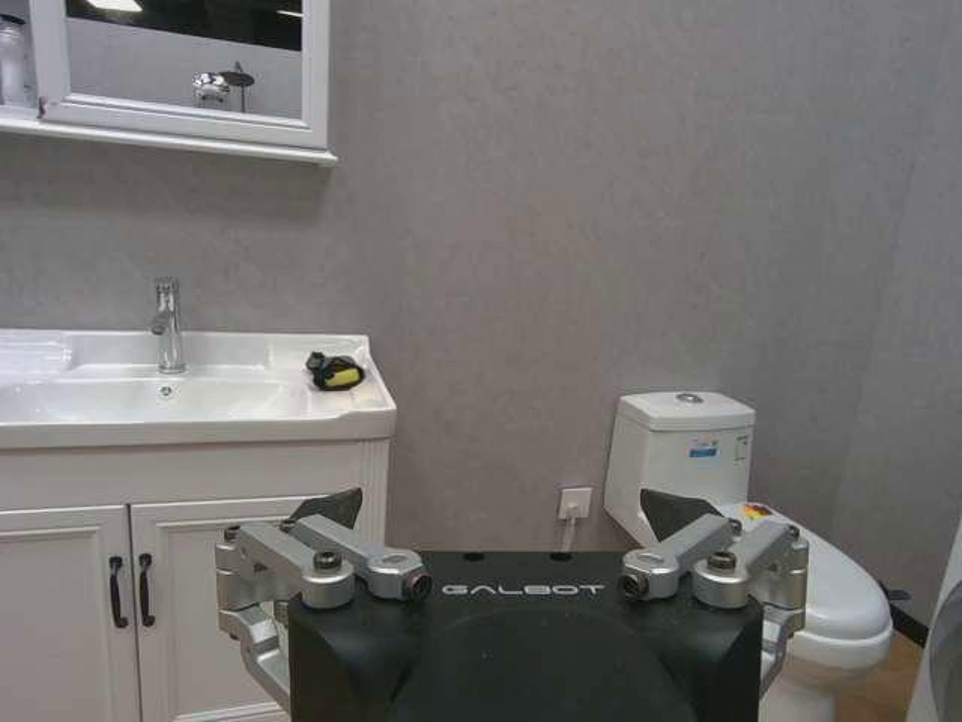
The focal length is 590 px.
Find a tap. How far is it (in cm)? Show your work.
Pixel: (166, 324)
Edges: (162, 279), (170, 373)
Span in pixels = √((170 - 162)² + (373 - 279)²) = 94 px
Physical span ≈ 19.3 cm
Distance from the camera = focal length · physical span / span in pixels = 590 · 19.3 / 94 = 121.1 cm
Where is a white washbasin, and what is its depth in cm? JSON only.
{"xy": [75, 387], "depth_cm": 110.6}
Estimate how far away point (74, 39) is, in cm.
101.5
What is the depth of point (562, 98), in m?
1.37
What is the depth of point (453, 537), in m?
1.56
